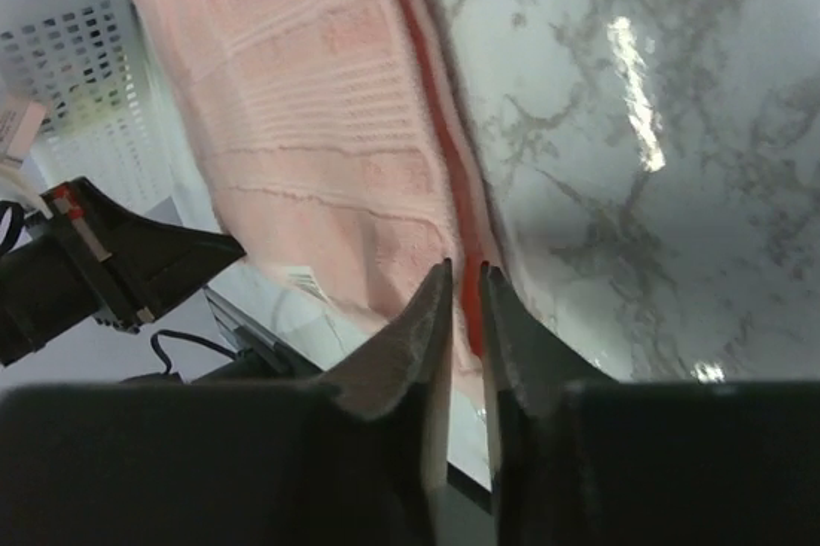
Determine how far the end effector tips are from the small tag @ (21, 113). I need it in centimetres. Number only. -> 32.3
